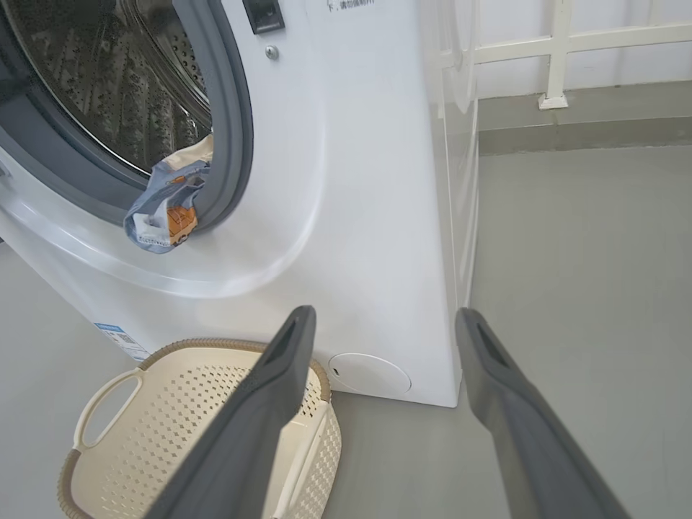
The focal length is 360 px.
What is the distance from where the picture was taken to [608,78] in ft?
2.843

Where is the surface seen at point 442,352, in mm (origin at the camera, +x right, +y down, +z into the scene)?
(101, 96, 358)

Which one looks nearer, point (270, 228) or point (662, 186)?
point (270, 228)

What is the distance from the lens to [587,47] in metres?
0.787

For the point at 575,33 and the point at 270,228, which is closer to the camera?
the point at 270,228

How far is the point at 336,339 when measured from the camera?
15.85 inches

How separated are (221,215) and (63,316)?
0.804 metres

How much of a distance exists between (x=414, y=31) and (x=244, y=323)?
36.6cm

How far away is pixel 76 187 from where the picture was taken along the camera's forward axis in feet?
1.332

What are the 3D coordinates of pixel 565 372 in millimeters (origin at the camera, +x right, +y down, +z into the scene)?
(297, 153, 451)

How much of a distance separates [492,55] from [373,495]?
0.976 metres

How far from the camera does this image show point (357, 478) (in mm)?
431

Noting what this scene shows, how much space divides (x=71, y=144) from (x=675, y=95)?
1209 mm

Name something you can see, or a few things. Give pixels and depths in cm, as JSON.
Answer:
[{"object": "white railing", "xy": [561, 50], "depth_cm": 80.1}, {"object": "basket", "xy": [202, 344], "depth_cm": 49.1}]

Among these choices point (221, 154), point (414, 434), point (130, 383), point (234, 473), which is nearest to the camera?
point (234, 473)

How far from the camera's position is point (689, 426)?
36.1cm

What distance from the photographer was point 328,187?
0.858ft

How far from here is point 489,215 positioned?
0.733 meters
